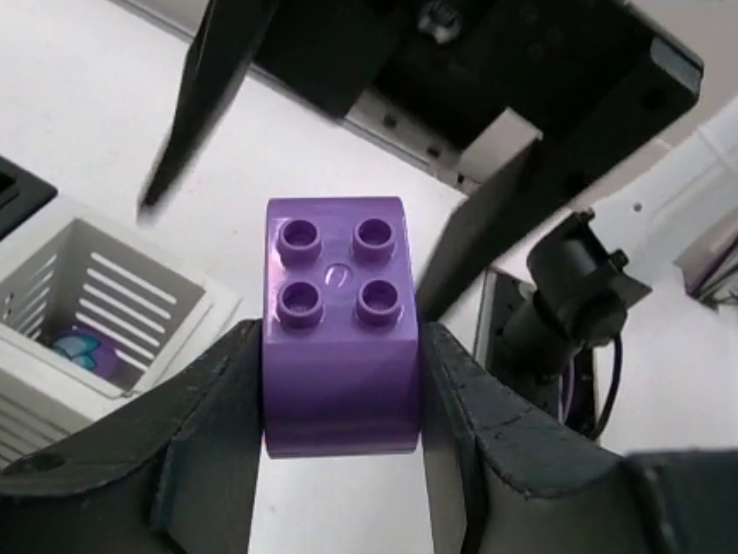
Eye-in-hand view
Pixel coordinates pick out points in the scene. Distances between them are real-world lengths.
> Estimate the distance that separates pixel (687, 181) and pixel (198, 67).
40.0 cm
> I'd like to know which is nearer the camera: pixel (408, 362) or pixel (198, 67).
pixel (408, 362)
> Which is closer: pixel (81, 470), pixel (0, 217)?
pixel (81, 470)
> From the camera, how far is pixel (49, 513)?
4.8 cm
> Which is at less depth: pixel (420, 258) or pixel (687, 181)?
pixel (687, 181)
